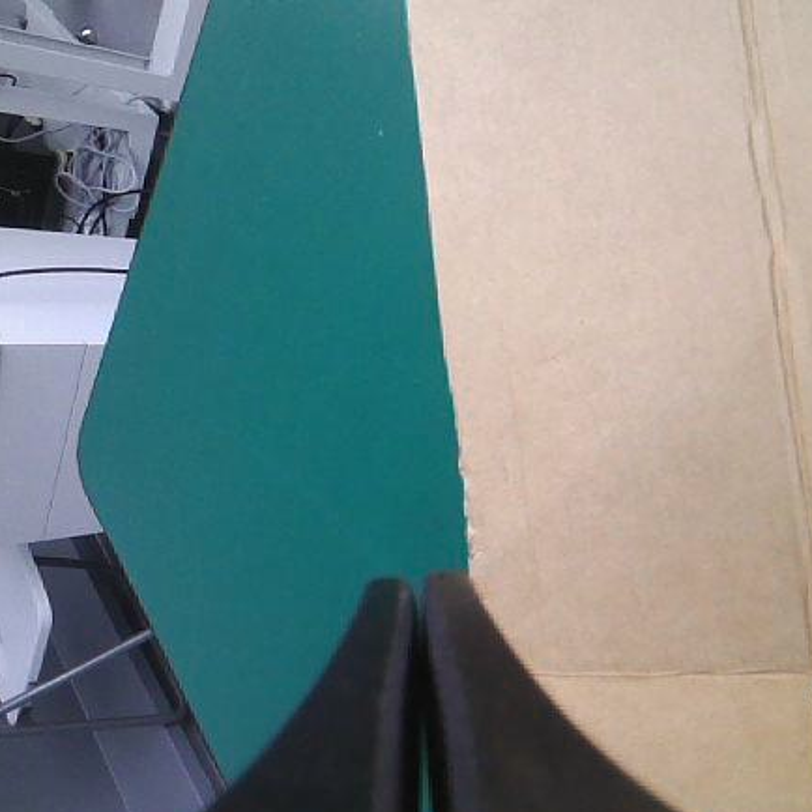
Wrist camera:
the teal-green cover seen at (270, 453) sideways distance from gripper: left 6.6 cm
the teal-green cover seen at (270, 453) forward distance from tips along the gripper's pointing direction: 31.6 cm
